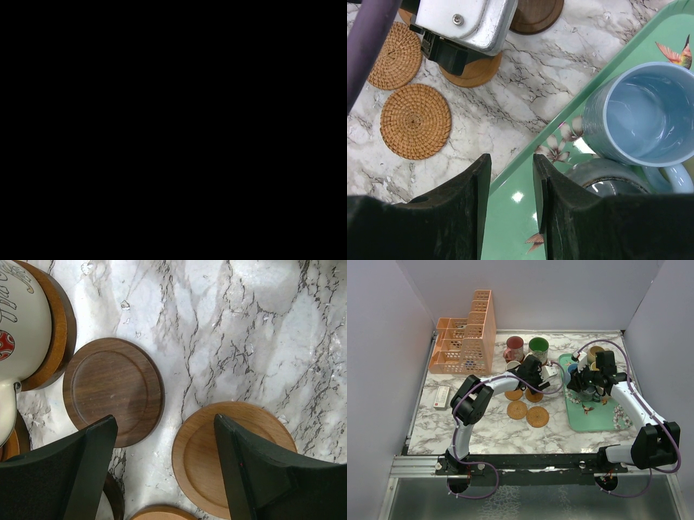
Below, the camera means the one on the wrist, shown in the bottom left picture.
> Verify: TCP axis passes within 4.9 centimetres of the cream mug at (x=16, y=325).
No.
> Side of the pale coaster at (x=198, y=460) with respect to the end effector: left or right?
Right.
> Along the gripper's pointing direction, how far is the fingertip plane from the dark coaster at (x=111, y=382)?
Approx. 3.5 centimetres.
